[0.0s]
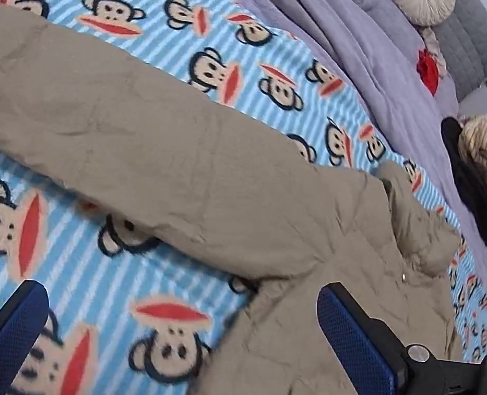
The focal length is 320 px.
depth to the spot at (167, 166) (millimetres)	254
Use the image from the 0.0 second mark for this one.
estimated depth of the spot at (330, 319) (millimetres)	110
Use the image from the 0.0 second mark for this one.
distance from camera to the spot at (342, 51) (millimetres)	587
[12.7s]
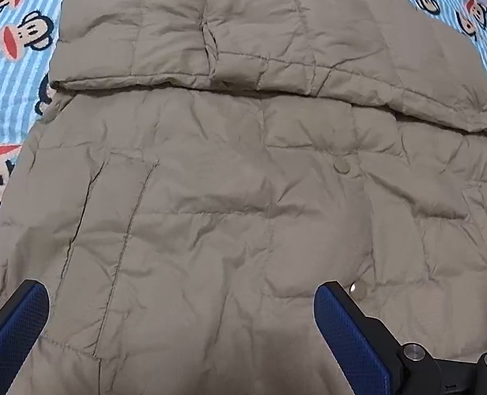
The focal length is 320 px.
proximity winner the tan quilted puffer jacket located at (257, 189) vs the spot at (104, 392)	spot at (104, 392)
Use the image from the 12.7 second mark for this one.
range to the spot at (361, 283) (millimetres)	226
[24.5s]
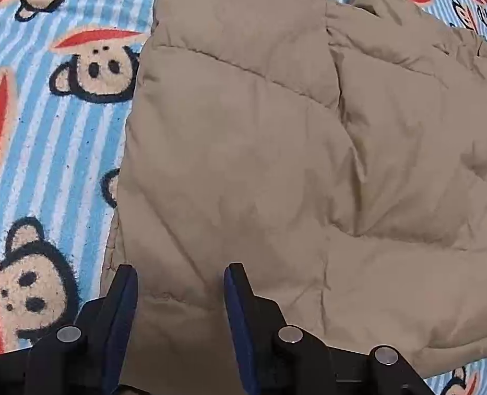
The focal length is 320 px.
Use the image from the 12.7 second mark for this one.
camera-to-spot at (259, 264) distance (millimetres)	216
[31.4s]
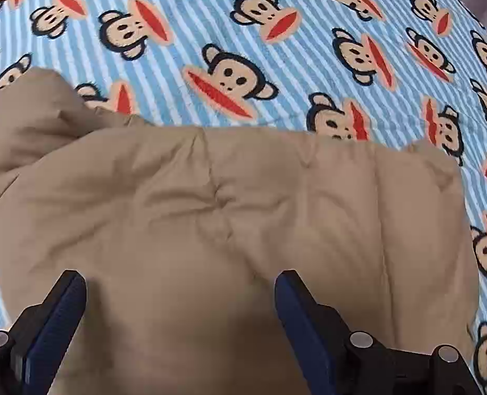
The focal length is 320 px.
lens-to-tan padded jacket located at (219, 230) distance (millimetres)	131
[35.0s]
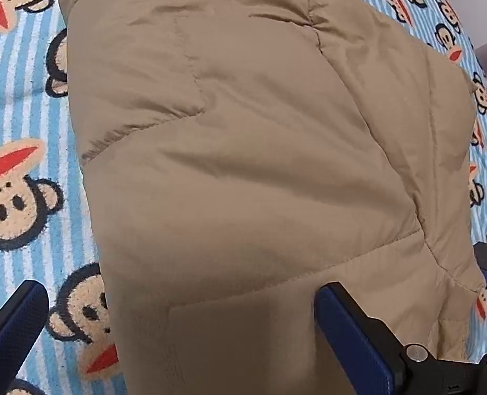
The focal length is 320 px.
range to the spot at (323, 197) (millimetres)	132
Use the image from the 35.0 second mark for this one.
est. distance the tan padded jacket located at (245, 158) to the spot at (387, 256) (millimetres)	81
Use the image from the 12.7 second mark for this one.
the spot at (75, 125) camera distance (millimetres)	237
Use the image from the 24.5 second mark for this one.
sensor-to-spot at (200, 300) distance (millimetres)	133
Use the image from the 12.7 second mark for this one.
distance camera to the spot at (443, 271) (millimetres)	240
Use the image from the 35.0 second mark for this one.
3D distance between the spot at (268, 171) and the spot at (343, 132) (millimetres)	44
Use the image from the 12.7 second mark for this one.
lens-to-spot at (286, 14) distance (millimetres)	288
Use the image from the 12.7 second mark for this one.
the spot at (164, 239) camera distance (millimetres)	215
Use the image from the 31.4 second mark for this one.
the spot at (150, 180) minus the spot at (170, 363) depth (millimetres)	26
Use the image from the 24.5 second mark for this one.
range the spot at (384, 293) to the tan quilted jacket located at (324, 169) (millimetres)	81
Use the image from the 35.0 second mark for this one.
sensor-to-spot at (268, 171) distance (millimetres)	126
